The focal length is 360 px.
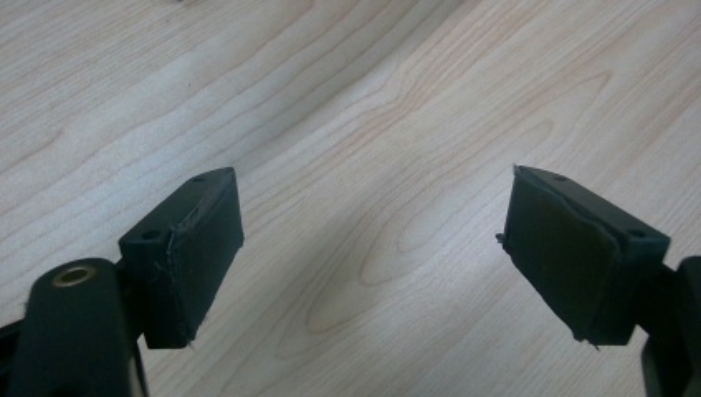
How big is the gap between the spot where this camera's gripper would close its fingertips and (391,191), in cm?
5.7

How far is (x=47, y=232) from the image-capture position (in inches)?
5.53

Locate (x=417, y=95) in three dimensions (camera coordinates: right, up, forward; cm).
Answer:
(3.2, 5.0, 17.4)

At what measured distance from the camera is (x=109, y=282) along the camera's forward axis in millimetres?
66

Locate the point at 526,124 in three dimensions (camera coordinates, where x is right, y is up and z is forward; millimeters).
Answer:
(88, 37, 179)

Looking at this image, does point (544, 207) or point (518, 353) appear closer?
point (544, 207)

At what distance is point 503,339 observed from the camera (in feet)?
0.516

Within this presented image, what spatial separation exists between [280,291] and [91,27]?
144mm

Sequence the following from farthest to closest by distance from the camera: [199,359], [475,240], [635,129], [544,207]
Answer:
1. [635,129]
2. [475,240]
3. [199,359]
4. [544,207]

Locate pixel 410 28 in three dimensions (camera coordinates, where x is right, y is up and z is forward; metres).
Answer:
(0.030, 0.086, 0.180)

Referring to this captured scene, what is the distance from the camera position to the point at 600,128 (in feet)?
0.607

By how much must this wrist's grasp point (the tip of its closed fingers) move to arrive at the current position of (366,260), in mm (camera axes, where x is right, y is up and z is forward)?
(2, -31, 48)

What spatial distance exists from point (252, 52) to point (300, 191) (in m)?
0.070

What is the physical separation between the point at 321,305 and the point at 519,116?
5.23 inches

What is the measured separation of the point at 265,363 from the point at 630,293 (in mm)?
124

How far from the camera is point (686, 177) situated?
0.186 m

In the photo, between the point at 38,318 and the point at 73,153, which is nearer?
the point at 38,318

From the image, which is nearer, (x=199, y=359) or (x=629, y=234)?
(x=629, y=234)

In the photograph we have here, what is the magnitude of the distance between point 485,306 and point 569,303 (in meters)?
0.084

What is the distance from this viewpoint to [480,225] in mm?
166

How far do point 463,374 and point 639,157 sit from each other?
144 mm

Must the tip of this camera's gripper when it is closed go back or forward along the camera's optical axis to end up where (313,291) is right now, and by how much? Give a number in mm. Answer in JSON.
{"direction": "forward", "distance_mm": 42}

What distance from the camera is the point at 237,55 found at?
6.50 inches

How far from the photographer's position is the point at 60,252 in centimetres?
14.0

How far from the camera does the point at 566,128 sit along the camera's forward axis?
0.597 ft

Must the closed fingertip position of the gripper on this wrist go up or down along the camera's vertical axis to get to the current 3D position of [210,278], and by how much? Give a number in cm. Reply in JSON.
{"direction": "down", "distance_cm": 2.3}

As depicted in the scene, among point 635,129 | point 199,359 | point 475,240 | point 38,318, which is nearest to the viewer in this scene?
point 38,318
